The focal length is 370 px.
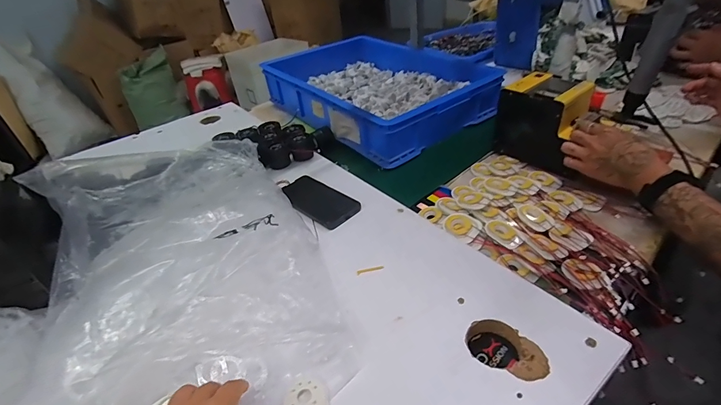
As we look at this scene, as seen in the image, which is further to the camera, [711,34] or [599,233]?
[711,34]

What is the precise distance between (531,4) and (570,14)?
26.7 centimetres

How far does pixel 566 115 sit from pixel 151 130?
1.078 metres

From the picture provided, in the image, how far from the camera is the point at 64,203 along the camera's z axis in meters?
0.516

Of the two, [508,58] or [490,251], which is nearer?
[490,251]

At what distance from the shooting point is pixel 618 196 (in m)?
0.626

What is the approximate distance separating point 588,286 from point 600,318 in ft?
0.150

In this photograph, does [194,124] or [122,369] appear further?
[194,124]

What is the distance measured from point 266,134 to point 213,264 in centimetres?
46.9

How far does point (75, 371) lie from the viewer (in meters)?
0.388

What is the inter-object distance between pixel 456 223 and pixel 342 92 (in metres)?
0.703

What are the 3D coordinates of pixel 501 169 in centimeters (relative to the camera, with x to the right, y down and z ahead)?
(27.9, -6.5, 72.6)

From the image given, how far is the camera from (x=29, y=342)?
0.444 meters

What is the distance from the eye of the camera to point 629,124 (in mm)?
816

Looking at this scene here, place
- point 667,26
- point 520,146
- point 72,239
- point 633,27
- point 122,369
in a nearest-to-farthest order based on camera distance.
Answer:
point 122,369
point 72,239
point 667,26
point 520,146
point 633,27

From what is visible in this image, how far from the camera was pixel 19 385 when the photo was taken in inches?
16.82

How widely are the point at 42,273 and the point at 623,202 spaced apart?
2.879 feet

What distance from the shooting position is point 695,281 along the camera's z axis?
60.5cm

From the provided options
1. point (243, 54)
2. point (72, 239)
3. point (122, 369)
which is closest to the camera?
point (122, 369)

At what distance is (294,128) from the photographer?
2.814 ft

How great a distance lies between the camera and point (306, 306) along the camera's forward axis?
0.456m

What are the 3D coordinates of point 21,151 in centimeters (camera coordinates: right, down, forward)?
(-54.2, -8.1, 58.4)

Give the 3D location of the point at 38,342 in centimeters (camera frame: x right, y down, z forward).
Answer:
(-39.8, 17.3, 45.2)
